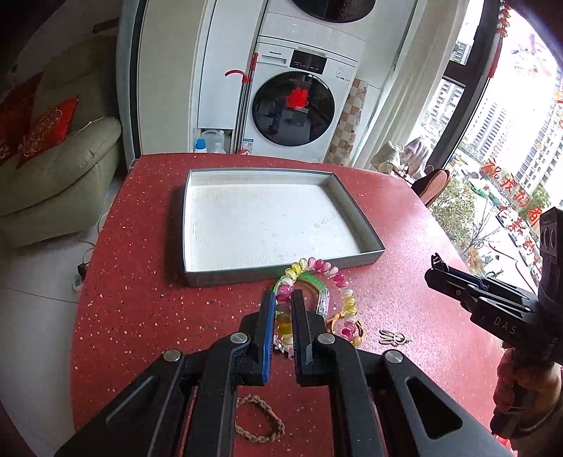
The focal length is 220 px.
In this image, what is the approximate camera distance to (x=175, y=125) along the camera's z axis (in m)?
0.81

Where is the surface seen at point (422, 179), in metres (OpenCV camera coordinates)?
(0.651, -0.288, 0.842)

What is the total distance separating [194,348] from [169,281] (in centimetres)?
9.3

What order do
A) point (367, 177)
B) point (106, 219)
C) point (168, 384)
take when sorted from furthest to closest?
point (367, 177)
point (106, 219)
point (168, 384)

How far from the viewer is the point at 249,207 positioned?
0.36 meters

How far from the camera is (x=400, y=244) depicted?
1.306 feet

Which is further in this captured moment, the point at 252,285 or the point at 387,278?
the point at 387,278

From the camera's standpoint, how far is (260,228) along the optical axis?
33.5 centimetres

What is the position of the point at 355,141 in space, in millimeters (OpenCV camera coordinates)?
(520, -717, 1400)

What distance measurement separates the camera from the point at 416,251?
1.304 ft

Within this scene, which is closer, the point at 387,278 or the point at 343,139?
the point at 387,278

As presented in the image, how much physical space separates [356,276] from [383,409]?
0.926 ft

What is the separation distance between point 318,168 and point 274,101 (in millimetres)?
828

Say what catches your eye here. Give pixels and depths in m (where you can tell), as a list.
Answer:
- shallow grey tray (258,276): 0.268 m
- small pale charm (393,338): 0.256 m
- braided brown band (260,418)

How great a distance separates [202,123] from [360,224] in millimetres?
1184

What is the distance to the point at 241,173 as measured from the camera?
0.38 m

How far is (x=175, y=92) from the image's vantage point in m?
0.68

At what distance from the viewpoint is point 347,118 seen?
1.26 m
